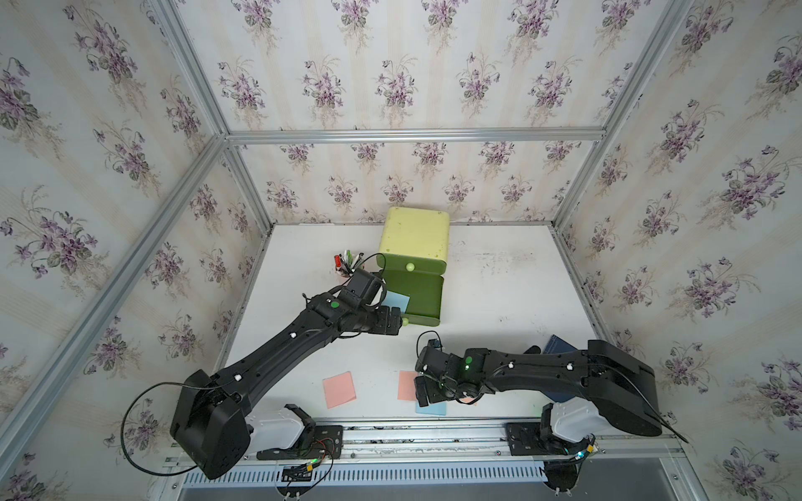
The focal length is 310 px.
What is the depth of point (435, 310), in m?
0.91
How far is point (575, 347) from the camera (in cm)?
100.1
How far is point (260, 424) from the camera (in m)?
0.52
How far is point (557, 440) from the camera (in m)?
0.64
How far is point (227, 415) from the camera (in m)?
0.39
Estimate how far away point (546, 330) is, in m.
0.94
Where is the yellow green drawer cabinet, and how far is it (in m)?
(413, 241), 0.890 m
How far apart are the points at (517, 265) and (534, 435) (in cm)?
55.0
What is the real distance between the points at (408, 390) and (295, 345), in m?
0.45
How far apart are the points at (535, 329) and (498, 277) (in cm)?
21.5
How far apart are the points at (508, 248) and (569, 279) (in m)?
0.23
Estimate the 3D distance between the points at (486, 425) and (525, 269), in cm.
54.7
